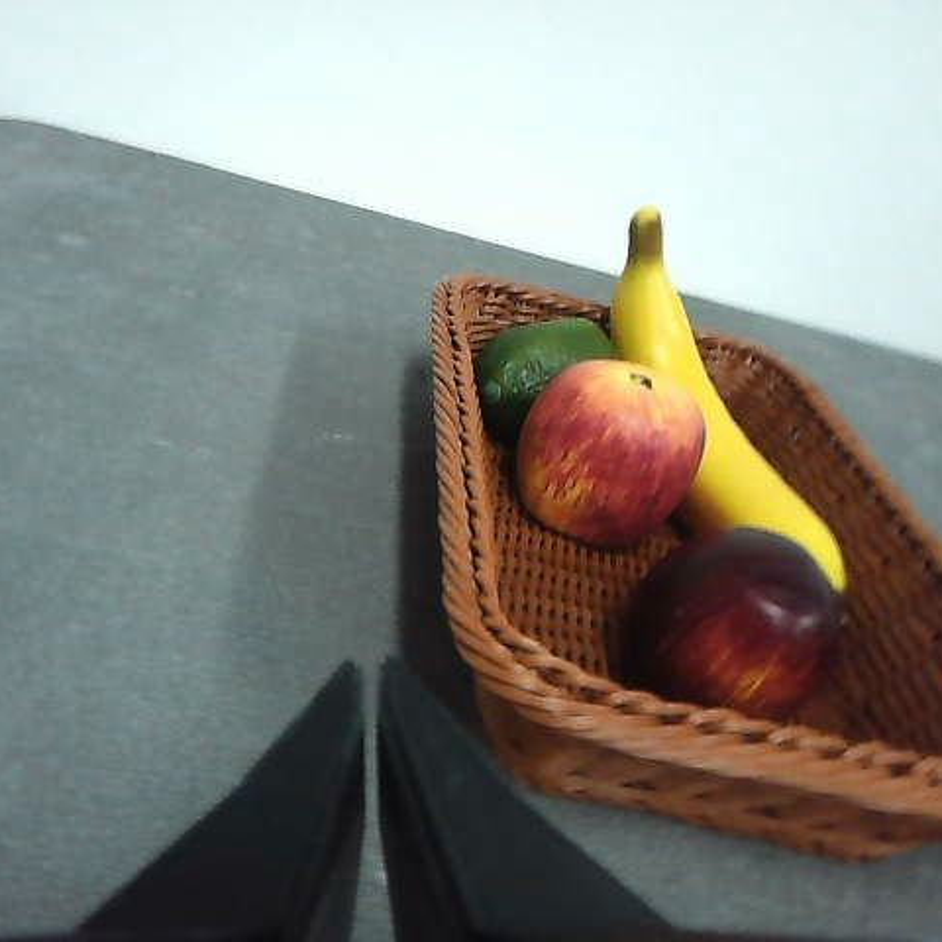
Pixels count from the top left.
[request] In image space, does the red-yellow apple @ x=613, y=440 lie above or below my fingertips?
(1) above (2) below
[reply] 1
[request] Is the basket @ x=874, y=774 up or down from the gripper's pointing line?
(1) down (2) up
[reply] 1
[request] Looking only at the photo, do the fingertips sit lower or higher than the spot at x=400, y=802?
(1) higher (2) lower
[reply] 1
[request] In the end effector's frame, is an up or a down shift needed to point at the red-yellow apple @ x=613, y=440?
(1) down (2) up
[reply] 1
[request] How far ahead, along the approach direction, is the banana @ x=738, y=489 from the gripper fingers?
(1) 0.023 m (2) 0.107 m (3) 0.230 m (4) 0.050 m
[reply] 3
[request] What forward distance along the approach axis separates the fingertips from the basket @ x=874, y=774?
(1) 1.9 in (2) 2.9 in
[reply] 2
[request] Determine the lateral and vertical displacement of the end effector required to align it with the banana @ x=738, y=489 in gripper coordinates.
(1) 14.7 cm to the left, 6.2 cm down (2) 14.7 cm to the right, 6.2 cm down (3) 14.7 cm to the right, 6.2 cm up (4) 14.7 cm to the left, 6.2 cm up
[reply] 2
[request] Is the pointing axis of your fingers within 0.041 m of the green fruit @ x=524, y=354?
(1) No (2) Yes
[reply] 1
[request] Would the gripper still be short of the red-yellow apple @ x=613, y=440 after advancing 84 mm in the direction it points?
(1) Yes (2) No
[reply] 1
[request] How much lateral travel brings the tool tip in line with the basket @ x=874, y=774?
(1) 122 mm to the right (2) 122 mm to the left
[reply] 1
